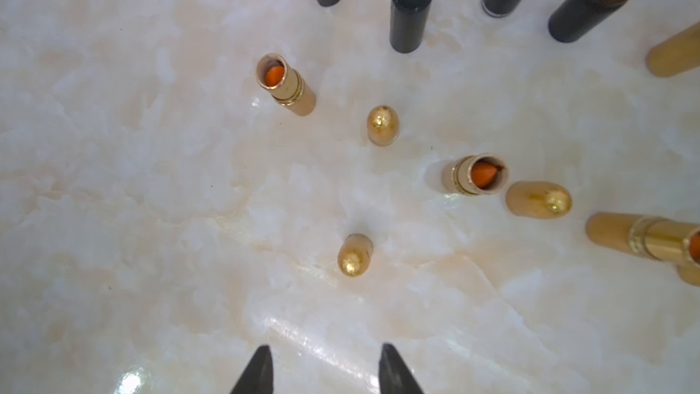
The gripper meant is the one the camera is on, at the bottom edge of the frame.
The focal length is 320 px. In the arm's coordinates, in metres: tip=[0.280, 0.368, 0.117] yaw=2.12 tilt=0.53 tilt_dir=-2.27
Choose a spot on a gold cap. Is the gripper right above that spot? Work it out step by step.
Gold cap: pixel (355, 252)
Where the gripper would land: (358, 282)
Gap right in the picture ≈ 0.002 m
Gap up in the picture ≈ 0.022 m
Picture right, in the arm's axes = (cos(yaw), sin(yaw)) = (cos(2.12), sin(2.12)) = (-0.522, 0.853)
Picture up, in the arm's axes = (-sin(yaw), cos(yaw)) = (-0.853, -0.522)
Move = gap right × picture right + gap up × picture up = 0.002 × (-0.522, 0.853) + 0.022 × (-0.853, -0.522) = (-0.020, -0.010) m
Target = tip + move = (0.280, 0.368) + (-0.020, -0.010) = (0.260, 0.358) m
Distance to move = √((-0.020)² + (-0.010)²) = 0.022 m
Lined up (within 0.02 m)? 0.022 ≥ 0.02, so no
